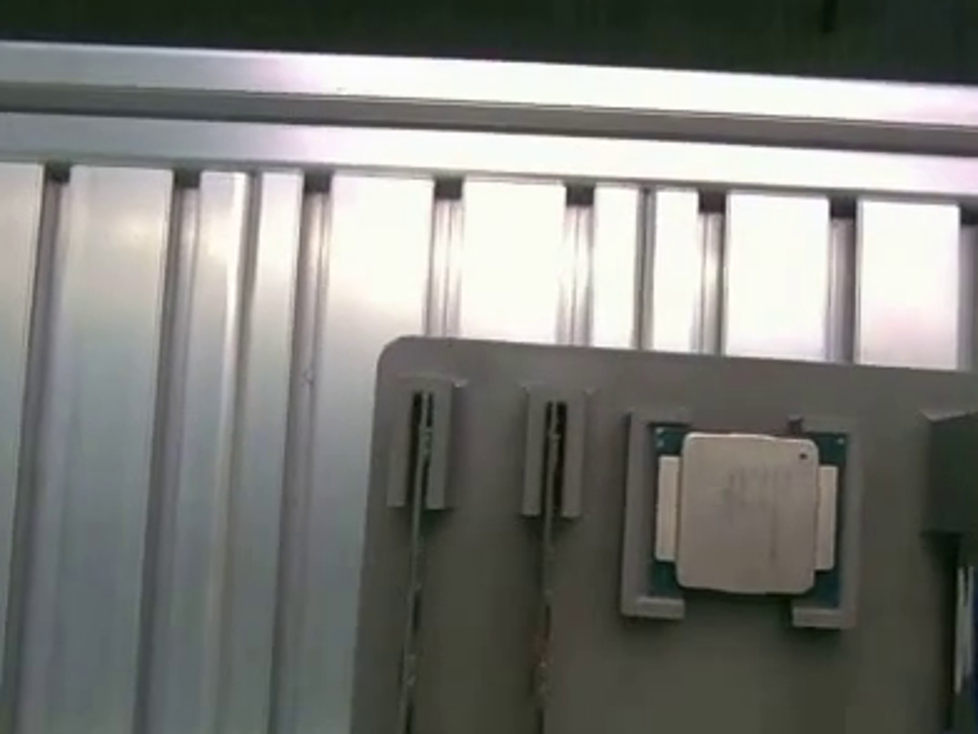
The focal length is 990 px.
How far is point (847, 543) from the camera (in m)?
0.27
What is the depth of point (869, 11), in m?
1.17
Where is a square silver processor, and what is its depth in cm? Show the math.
Position in the image: (752, 488)
Edges: (747, 435), (747, 592)
Size in the image = 592 - 435 = 157 px
Real size ≈ 4.3 cm
Distance from the camera = focal length · real size / size in the image = 990 · 4.3 / 157 = 27.1 cm
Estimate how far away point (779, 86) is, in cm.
29.8
